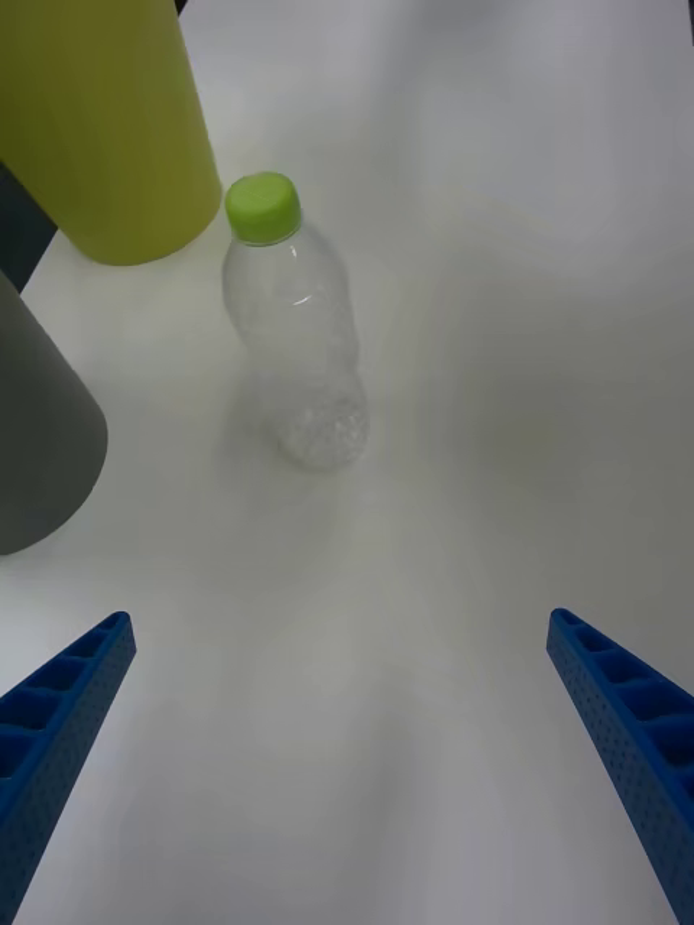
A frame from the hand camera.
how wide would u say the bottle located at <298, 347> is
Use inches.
2.3 in
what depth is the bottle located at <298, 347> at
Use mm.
287 mm
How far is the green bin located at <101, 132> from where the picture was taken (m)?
0.414 m
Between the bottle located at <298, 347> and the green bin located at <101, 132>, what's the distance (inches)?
10.8 in
